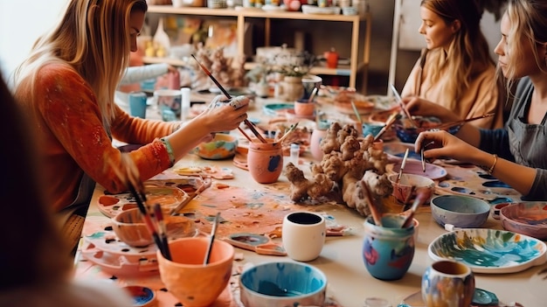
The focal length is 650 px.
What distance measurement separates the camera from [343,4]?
14.9ft

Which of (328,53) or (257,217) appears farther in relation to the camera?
(328,53)

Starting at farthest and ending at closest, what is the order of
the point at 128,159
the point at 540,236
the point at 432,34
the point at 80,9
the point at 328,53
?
the point at 328,53, the point at 432,34, the point at 80,9, the point at 540,236, the point at 128,159

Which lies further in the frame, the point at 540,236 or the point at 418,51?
the point at 418,51

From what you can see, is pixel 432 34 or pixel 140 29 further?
pixel 432 34

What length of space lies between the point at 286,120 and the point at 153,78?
73cm

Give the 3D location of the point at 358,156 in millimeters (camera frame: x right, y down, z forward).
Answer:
(220, 7, 1688)

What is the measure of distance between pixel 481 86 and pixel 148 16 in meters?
2.98

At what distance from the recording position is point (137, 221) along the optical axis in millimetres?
1407

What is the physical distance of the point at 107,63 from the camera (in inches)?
72.1

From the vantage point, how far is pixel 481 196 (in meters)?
1.83

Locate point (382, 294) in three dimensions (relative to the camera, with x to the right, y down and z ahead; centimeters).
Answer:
(21, 27, 124)

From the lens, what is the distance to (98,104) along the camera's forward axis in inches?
71.7

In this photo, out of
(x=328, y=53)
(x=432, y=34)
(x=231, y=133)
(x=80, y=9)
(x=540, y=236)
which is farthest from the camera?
(x=328, y=53)

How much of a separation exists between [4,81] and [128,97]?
1.95 m

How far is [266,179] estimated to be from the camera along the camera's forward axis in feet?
6.08

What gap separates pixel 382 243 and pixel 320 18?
3.41m

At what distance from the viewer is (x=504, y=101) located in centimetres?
294

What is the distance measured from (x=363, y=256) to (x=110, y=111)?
106cm

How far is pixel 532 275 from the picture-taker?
4.41 ft

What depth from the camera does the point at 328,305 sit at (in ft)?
3.86

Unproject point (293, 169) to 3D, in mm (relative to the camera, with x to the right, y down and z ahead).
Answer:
(50, 40, 1663)

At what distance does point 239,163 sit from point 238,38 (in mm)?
2802
